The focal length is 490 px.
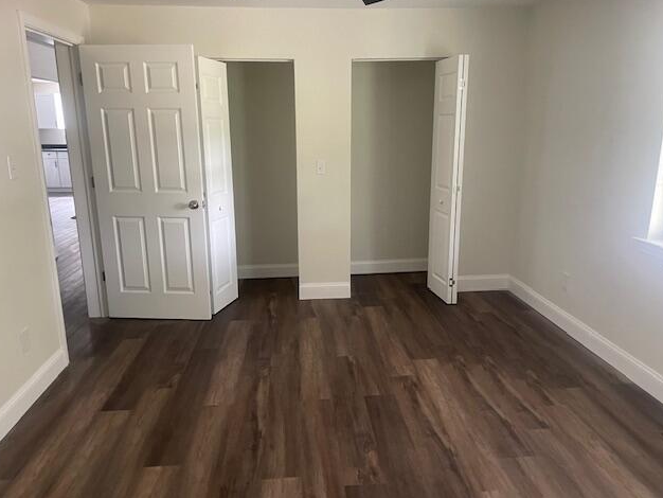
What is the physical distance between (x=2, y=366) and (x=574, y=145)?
3.87 m

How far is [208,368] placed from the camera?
10.6ft

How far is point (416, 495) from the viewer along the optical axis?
2112 millimetres

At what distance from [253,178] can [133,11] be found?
1.80 m

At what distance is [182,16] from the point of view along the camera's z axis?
3883 millimetres

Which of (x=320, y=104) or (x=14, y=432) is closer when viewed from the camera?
(x=14, y=432)

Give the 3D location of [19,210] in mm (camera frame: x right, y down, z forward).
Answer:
(-1736, -215, 2730)

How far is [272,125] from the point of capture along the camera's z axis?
4902 mm

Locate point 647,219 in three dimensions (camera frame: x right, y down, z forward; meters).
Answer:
(1.86, -0.17, 2.90)

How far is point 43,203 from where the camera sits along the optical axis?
3.00 metres

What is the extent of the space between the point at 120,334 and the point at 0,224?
1.47 m

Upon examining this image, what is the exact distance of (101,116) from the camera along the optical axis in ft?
12.1

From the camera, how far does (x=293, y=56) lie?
404 cm

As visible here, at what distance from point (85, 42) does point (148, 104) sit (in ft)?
2.44

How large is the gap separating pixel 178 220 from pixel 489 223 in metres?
2.76

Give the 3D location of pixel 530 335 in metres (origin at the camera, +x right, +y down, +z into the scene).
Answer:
(1.49, 0.65, 3.71)

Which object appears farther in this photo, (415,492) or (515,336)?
(515,336)

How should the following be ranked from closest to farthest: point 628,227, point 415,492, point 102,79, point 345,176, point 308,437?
point 415,492 → point 308,437 → point 628,227 → point 102,79 → point 345,176

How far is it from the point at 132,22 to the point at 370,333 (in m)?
3.06

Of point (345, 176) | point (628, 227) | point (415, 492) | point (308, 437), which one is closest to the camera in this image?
point (415, 492)

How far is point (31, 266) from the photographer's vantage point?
2.86m

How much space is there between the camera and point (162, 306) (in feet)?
13.2

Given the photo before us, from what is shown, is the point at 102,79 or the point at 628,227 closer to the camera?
the point at 628,227
